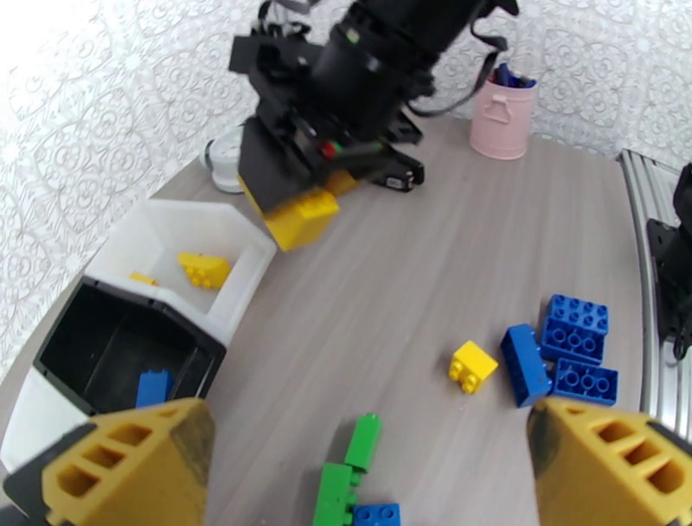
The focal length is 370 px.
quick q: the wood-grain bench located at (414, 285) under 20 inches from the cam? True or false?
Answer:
true
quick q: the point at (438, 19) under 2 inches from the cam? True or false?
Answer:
false
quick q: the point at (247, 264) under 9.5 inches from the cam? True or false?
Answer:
false
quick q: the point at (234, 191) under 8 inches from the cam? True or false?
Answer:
false
